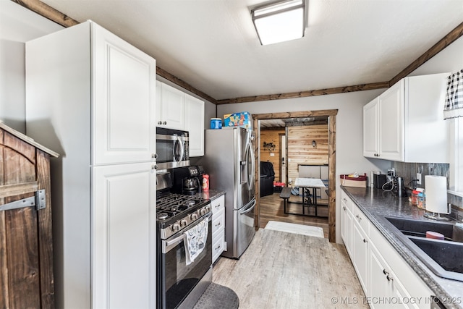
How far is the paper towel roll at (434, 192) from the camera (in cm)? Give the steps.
Opposite edges: (435, 175), (436, 213)
Physical span ≈ 32.0 cm
Span in the image = √((436 − 435)² + (213 − 175)²) = 38 px
Focal length ≈ 200 px
Distance from the camera = focal length × physical span ÷ span in the image = 200 × 32.0 ÷ 38 = 168.4 cm
